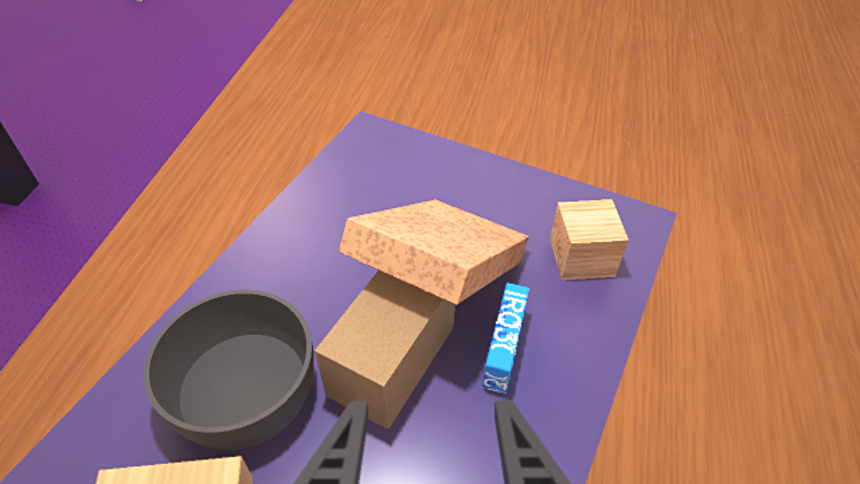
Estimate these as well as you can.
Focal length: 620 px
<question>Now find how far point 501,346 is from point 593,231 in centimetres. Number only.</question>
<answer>10</answer>
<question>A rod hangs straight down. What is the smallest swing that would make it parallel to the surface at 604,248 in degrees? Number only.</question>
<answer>2</answer>
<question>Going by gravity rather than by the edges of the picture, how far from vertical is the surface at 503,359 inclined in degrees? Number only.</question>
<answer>89</answer>
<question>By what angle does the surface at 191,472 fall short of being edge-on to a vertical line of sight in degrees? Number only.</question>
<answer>90</answer>
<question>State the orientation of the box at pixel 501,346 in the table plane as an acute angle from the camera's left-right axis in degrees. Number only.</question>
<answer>74</answer>
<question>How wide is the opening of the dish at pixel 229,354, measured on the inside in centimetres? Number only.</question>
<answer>8</answer>
